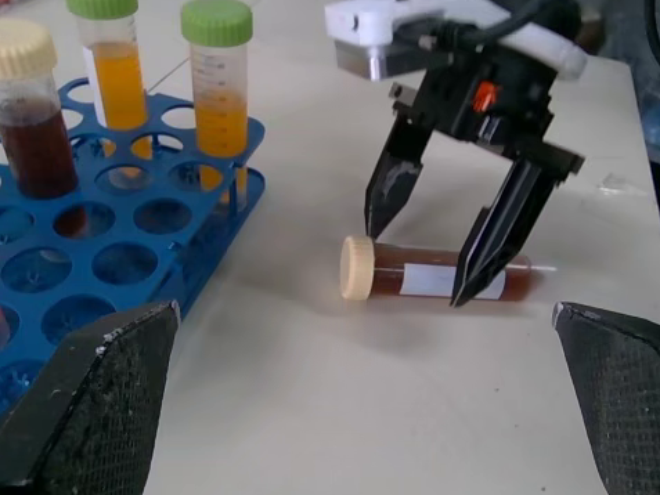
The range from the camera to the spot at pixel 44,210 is 26 centimetres.
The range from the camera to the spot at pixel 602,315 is 9 centimetres.
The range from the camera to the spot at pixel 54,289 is 23 centimetres.
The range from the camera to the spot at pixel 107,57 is 29 centimetres.
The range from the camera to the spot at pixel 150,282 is 23 centimetres.
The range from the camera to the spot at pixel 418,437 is 24 centimetres.
